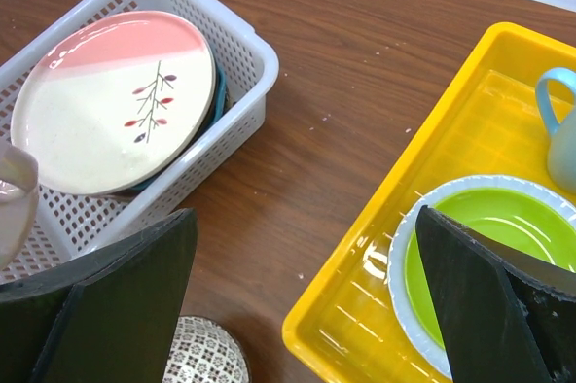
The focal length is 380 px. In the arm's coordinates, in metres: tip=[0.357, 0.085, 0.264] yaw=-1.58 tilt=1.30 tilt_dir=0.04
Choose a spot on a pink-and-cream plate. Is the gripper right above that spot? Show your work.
Pink-and-cream plate: at (110, 106)
Spot straight below the gripper: (352, 290)
Gap right in the image ≈ -0.220 m
Gap up in the image ≈ 0.164 m
Image right, in the arm's axes = (cos(yaw), sin(yaw)) = (cos(-1.58), sin(-1.58)) = (-0.009, -1.000)
Image up, in the arm's axes = (-sin(yaw), cos(yaw)) = (1.000, -0.009)
Move = gap right × image right + gap up × image up = -0.220 × (-0.009, -1.000) + 0.164 × (1.000, -0.009) = (0.166, 0.219) m
Goal = tip + move = (0.357, 0.085) + (0.166, 0.219) = (0.523, 0.304) m
Distance to move = √(0.166² + 0.219²) = 0.275 m
Lined up (within 0.02 m)? 0.275 ≥ 0.02, so no
